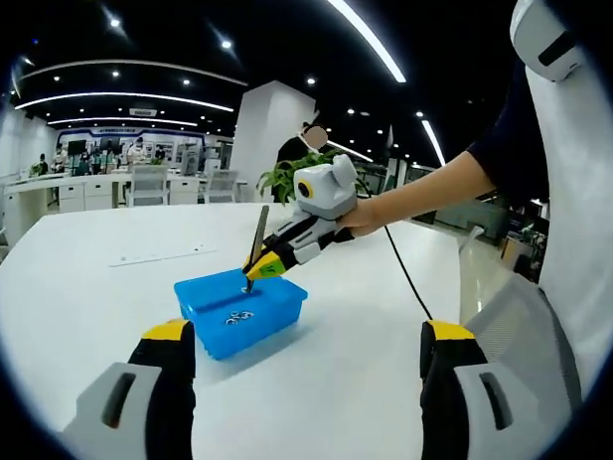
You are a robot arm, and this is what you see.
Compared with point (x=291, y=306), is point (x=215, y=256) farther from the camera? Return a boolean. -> True
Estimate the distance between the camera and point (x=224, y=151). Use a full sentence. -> As far as I can tell, point (x=224, y=151) is 531.2 centimeters from the camera.
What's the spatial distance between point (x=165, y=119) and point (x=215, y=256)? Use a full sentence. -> Taking depth into account, point (x=165, y=119) and point (x=215, y=256) are 594.3 centimeters apart.
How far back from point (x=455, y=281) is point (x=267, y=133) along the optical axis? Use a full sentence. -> Along the depth axis, point (x=267, y=133) lies beyond point (x=455, y=281) by 267.0 centimeters.
